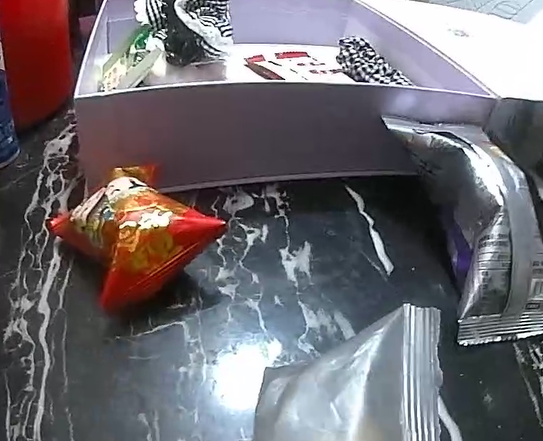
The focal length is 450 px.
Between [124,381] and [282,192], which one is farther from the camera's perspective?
[282,192]

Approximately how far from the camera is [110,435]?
0.125 meters

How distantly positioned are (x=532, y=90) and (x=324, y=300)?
0.199m

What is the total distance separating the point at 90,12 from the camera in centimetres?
35.8

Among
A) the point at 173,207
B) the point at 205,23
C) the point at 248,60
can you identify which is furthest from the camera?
the point at 248,60

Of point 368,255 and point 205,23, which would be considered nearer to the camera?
point 368,255

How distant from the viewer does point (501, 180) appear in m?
0.178

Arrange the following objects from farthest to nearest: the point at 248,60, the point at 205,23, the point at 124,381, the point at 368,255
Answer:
the point at 248,60
the point at 205,23
the point at 368,255
the point at 124,381

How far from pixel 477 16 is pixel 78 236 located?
41.9cm

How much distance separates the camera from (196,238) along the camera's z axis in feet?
0.524

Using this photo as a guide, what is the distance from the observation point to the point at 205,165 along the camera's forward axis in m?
0.215

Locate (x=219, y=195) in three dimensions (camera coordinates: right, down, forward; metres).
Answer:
(-0.026, -0.013, 0.222)

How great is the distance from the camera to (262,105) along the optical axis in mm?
201

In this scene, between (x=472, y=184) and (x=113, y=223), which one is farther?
(x=472, y=184)

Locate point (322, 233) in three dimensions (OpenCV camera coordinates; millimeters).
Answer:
(24, 6, 207)

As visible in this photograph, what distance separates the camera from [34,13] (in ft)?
0.745

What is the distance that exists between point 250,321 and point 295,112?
101mm

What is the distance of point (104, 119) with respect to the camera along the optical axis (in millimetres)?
185

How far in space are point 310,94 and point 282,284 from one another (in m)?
0.090

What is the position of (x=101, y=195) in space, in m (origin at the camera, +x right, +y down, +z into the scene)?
(-0.067, -0.013, 0.170)

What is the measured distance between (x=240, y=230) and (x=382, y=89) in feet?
0.319

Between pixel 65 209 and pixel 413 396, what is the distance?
0.603 feet

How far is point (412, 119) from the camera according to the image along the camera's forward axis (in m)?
0.228
